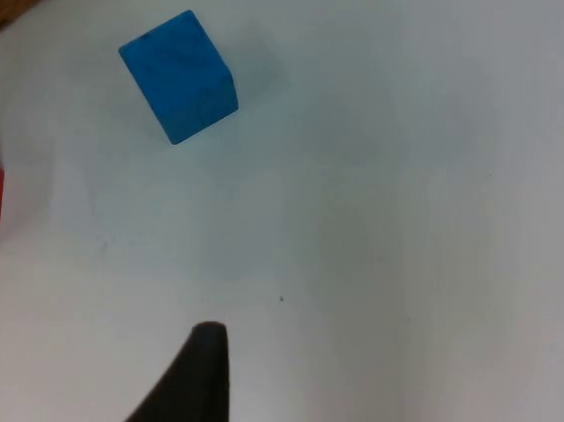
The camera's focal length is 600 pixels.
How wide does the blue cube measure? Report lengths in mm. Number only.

50

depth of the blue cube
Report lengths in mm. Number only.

346

